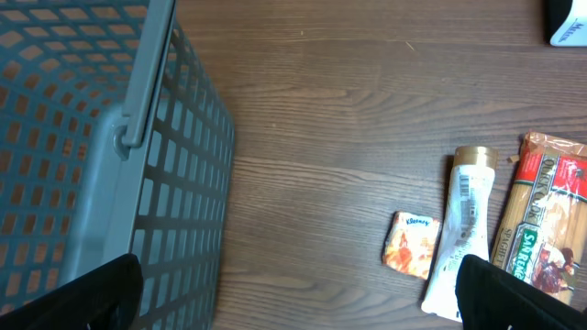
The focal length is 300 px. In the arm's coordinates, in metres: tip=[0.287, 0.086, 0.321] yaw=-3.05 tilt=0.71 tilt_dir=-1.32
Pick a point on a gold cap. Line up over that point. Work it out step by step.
Gold cap: pixel (470, 155)
Where the gripper would land: (325, 246)
Error right in the picture ≈ 0.181 m
Error up in the picture ≈ 0.112 m
Picture right, in the arm's axes = (cos(yaw), sin(yaw)) = (cos(-3.05), sin(-3.05)) = (-0.996, -0.091)
Picture up, in the arm's axes = (-sin(yaw), cos(yaw)) = (0.091, -0.996)
Move = error right * picture right + error up * picture up = 0.181 * (-0.996, -0.091) + 0.112 * (0.091, -0.996) = (-0.170, -0.128) m
Target = tip + move = (0.287, 0.086) + (-0.170, -0.128) = (0.117, -0.042) m
Distance to move = sqrt((-0.170)^2 + (-0.128)^2) = 0.213 m
Lined up before moving (within 0.02 m)? 0.213 >= 0.02, so no
